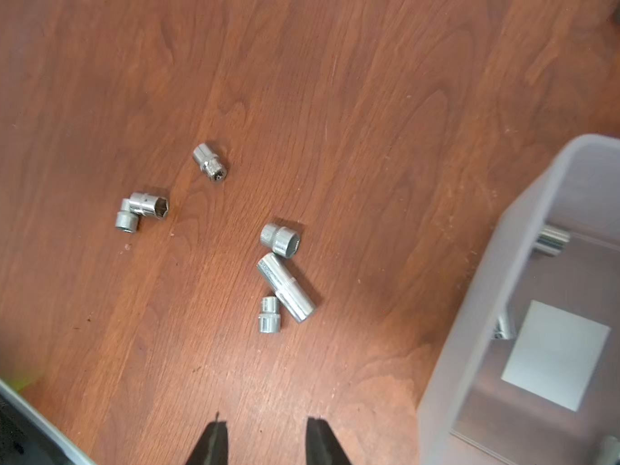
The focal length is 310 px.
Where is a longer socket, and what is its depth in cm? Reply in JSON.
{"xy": [291, 295], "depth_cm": 20.4}
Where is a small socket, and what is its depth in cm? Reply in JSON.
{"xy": [207, 157], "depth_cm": 23.3}
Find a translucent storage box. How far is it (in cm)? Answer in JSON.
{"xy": [602, 374], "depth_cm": 16.0}
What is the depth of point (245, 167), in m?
0.239
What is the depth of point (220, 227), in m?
0.241
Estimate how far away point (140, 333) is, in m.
0.257
